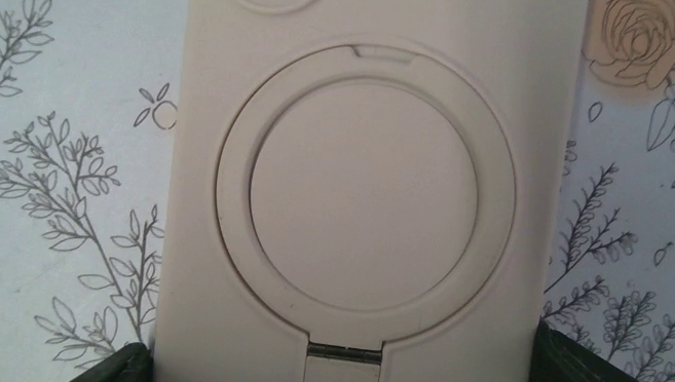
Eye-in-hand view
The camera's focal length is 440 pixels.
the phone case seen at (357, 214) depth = 10 cm
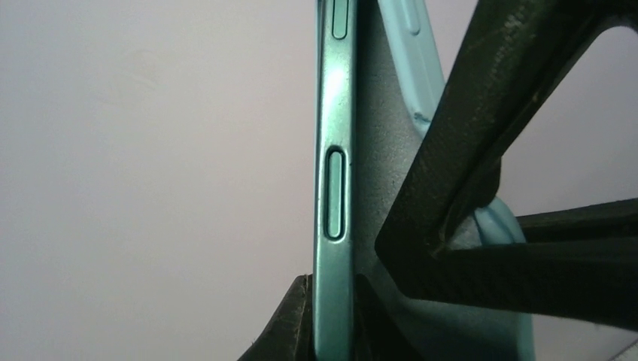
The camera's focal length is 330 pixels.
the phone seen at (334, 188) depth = 7 cm
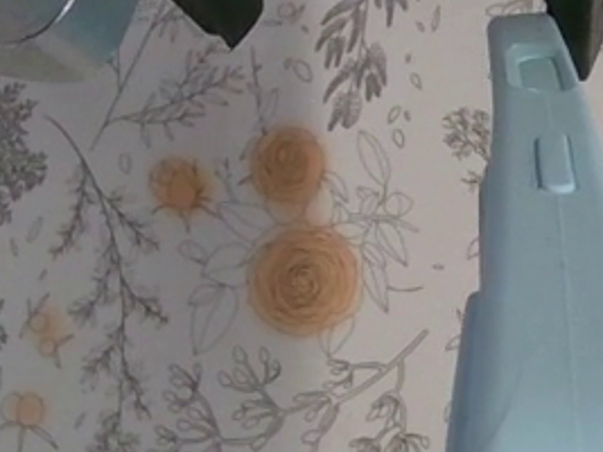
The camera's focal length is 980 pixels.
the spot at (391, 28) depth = 35 cm
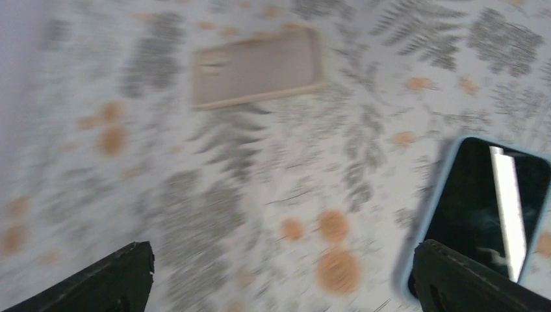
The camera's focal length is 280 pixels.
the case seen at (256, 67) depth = 32 cm
